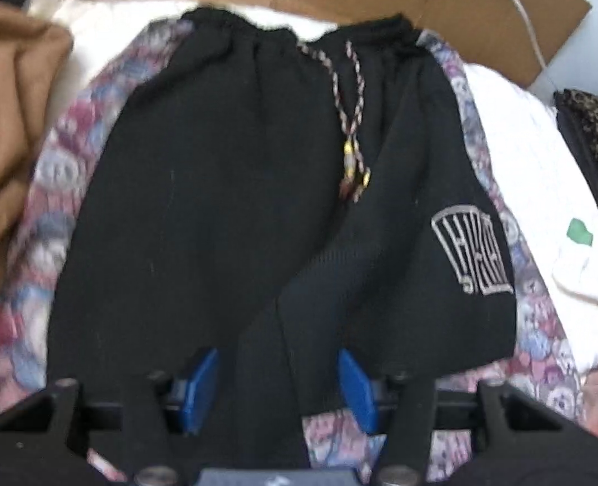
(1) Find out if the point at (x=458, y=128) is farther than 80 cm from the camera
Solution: No
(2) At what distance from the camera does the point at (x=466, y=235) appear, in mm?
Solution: It's about 324 mm away.
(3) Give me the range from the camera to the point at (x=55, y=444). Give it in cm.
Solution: The camera is 5.9 cm from the point at (x=55, y=444).
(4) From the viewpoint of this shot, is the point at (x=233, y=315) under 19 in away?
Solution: Yes
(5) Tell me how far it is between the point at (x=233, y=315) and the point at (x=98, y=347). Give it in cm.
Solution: I'd say 8.4 cm.
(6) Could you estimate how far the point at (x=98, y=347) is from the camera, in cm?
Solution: 20.6 cm, roughly.
